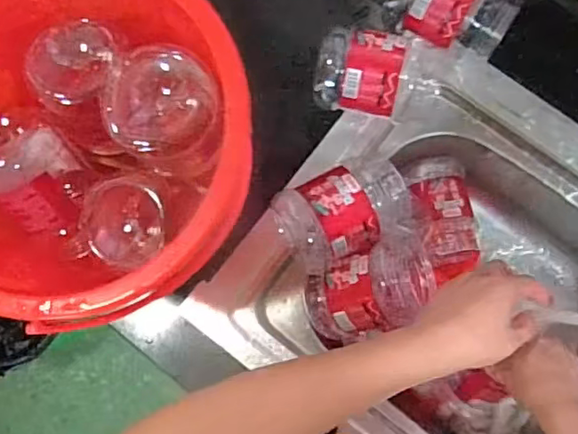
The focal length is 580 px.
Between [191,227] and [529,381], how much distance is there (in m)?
0.346

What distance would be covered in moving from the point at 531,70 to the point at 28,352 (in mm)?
1051

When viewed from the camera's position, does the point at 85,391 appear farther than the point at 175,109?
Yes

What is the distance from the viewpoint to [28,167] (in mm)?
504

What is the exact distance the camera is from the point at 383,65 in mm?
588

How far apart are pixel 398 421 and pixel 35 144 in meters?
0.478

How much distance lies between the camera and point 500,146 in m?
0.677

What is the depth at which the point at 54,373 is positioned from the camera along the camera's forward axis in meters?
1.392

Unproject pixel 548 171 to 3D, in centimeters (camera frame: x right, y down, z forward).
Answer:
(29.6, -5.2, 66.2)

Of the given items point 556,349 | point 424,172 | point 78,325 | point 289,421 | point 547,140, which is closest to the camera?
point 289,421

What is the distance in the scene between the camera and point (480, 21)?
24.27 inches

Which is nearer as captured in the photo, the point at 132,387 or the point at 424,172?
the point at 424,172

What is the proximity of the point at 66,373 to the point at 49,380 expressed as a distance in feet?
0.132

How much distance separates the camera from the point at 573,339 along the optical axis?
2.327 feet

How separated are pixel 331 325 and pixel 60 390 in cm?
100.8

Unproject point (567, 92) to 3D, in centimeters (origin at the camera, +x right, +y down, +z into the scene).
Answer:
(33.2, -14.8, 69.0)

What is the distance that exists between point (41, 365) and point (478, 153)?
112.4 cm

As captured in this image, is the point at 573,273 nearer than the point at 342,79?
No

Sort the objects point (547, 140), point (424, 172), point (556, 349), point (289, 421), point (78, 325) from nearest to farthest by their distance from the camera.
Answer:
1. point (289, 421)
2. point (78, 325)
3. point (556, 349)
4. point (547, 140)
5. point (424, 172)

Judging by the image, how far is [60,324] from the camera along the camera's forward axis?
17.30 inches

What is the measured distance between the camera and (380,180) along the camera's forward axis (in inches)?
23.21

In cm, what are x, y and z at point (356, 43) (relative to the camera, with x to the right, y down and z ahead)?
(6.9, -17.8, 59.5)

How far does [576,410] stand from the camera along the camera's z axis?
1.655 ft
